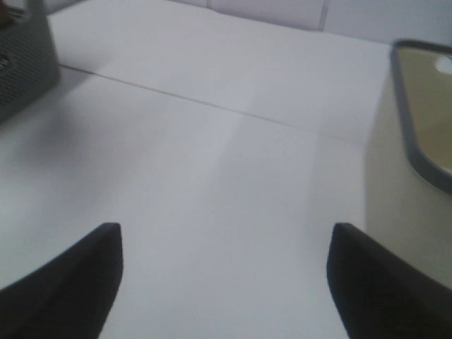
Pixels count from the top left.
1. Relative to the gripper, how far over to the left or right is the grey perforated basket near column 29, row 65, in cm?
left: 23.6
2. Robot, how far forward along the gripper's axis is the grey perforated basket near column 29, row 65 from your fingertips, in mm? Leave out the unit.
356
